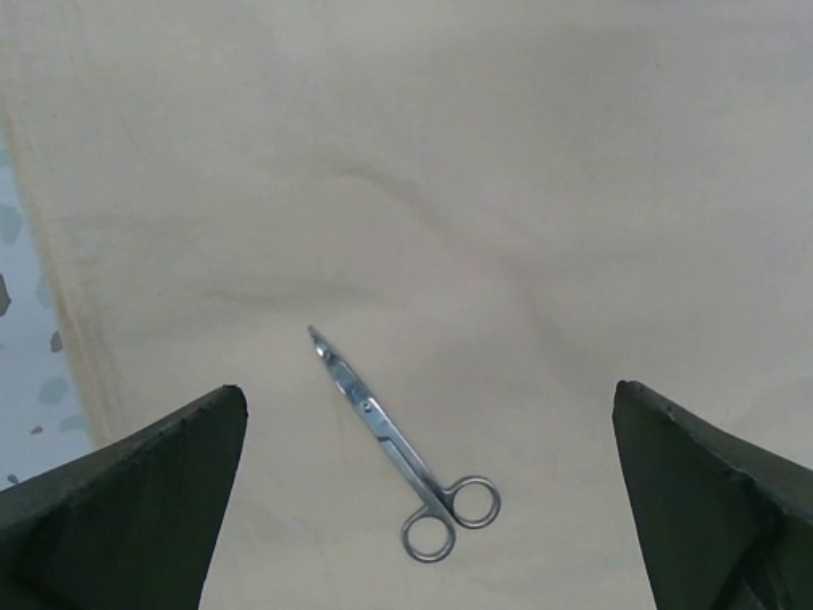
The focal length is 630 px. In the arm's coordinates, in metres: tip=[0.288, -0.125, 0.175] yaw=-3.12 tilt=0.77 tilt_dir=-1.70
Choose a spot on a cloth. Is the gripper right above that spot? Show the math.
Cloth: at (536, 188)
Spot straight below the gripper: (395, 311)
Error right in the picture ≈ 0.070 m
Error up in the picture ≈ 0.060 m
Picture right, in the arm's axes = (cos(yaw), sin(yaw)) = (cos(-3.12), sin(-3.12)) = (-1.000, -0.022)
Picture up, in the arm's axes = (-sin(yaw), cos(yaw)) = (0.022, -1.000)
Move = error right · picture right + error up · picture up = 0.070 · (-1.000, -0.022) + 0.060 · (0.022, -1.000) = (-0.069, -0.062) m
Goal = tip + move = (0.288, -0.125) + (-0.069, -0.062) = (0.219, -0.187) m
Length of the move = √((-0.069)² + (-0.062)²) = 0.093 m
Lined up (within 0.02 m)? 0.093 ≥ 0.02, so no
